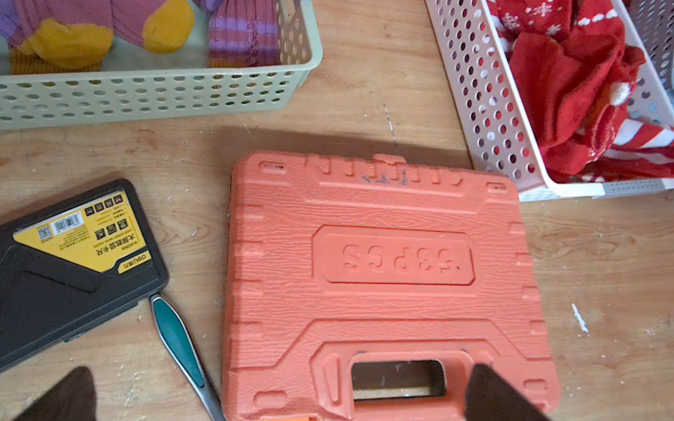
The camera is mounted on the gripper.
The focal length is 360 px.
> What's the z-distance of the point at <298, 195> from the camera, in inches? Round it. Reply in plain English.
That's 11 inches.
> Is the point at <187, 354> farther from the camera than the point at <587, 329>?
No
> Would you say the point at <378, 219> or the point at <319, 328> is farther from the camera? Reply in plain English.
The point at <378, 219> is farther.
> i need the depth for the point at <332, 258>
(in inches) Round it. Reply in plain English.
Approximately 11 inches.
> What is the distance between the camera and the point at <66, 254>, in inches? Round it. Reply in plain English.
Somewhere near 9 inches.
